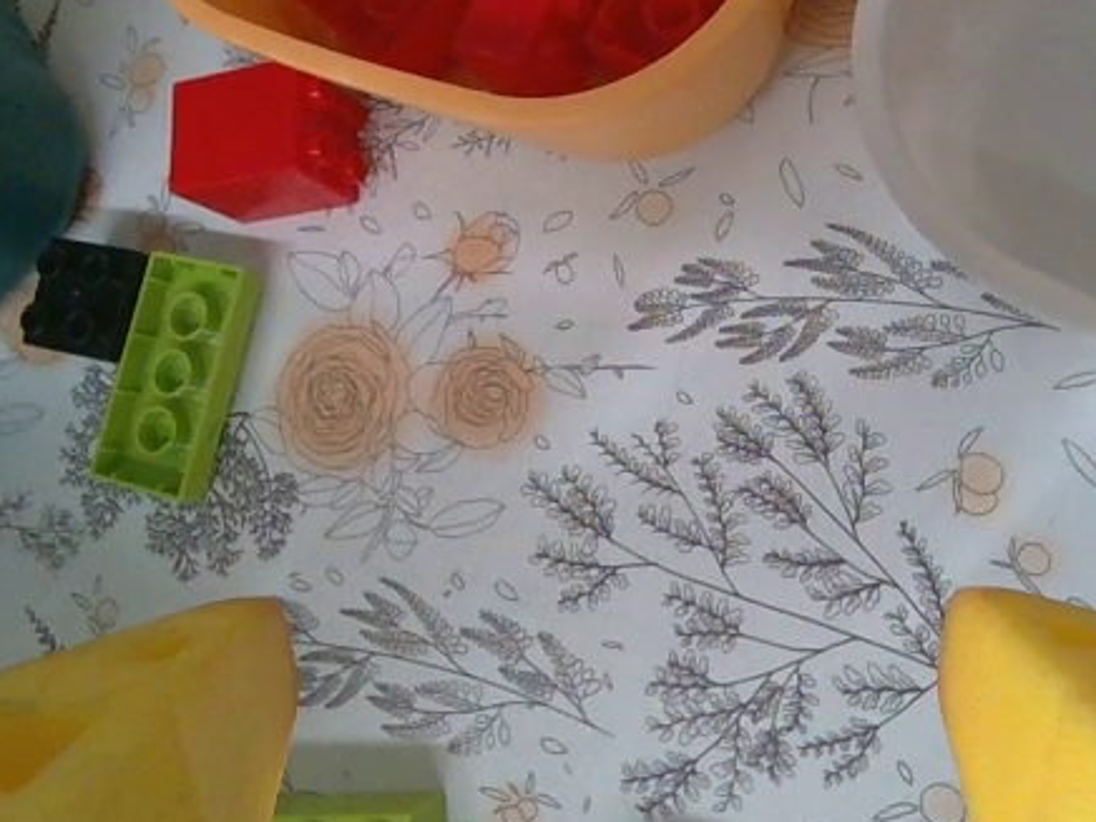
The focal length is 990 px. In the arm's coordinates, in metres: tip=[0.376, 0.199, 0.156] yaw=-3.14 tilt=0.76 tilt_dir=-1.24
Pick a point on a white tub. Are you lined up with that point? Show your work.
White tub: pixel (1052, 46)
Going straight down, the gripper lands at: (791, 582)
Error right in the picture ≈ 0.069 m
Error up in the picture ≈ 0.119 m
Picture right, in the arm's axes = (cos(yaw), sin(yaw)) = (cos(-3.14), sin(-3.14)) = (-1.000, -0.002)
Picture up, in the arm's axes = (-sin(yaw), cos(yaw)) = (0.002, -1.000)
Move = error right × picture right + error up × picture up = 0.069 × (-1.000, -0.002) + 0.119 × (0.002, -1.000) = (-0.069, -0.119) m
Target = tip + move = (0.376, 0.199) + (-0.069, -0.119) = (0.307, 0.080) m
Length of the move = √((-0.069)² + (-0.119)²) = 0.138 m
Lined up (within 0.02 m)? 0.138 ≥ 0.02, so no
